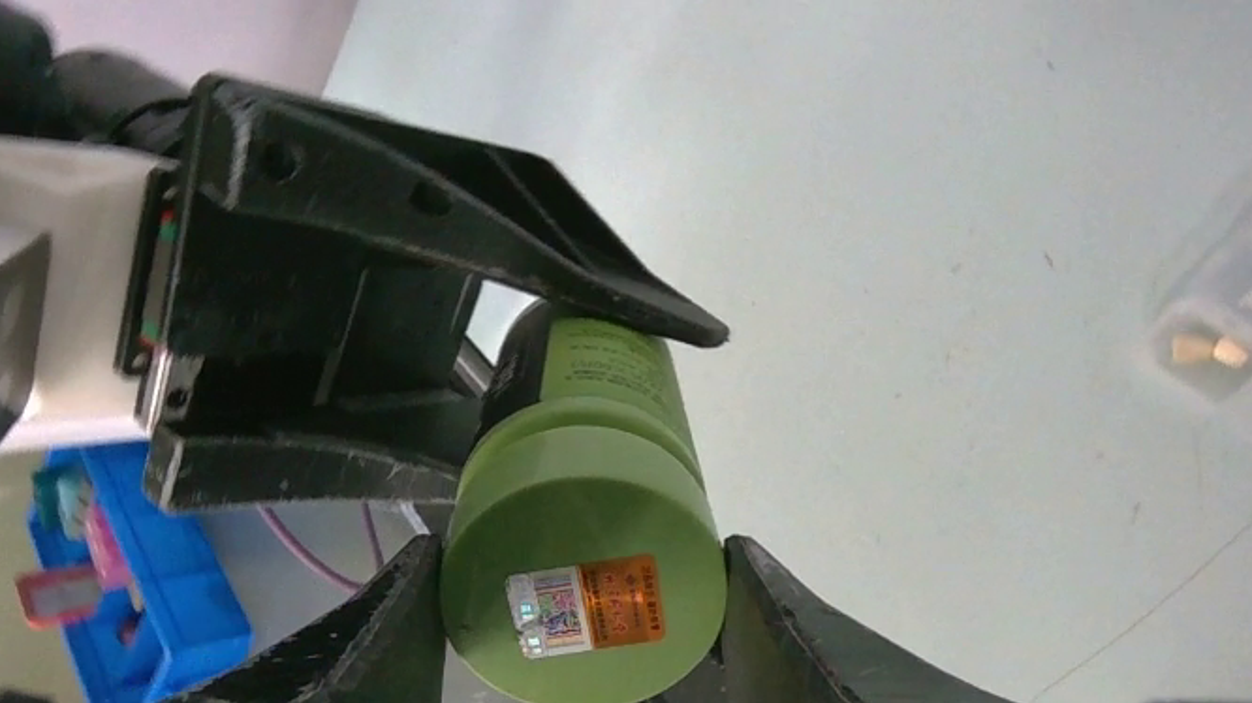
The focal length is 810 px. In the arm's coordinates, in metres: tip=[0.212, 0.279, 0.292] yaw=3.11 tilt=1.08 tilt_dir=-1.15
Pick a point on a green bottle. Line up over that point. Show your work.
Green bottle: at (583, 559)
Where the gripper would land: (590, 547)
Error right in the picture ~ 0.013 m
Error up in the picture ~ -0.001 m
Picture right, in the arm's axes = (cos(yaw), sin(yaw)) = (cos(3.11), sin(3.11)) = (-1.000, 0.032)
Picture up, in the arm's axes = (-sin(yaw), cos(yaw)) = (-0.032, -1.000)
Move = error right * picture right + error up * picture up = 0.013 * (-1.000, 0.032) + (-0.001) * (-0.032, -1.000) = (-0.013, 0.001) m
New position = tip + move = (0.212, 0.279) + (-0.013, 0.001) = (0.199, 0.280) m
Length of the move = sqrt((-0.013)**2 + 0.001**2) = 0.013 m
Lined up before the move (within 0.02 m)? 0.013 < 0.02, so yes
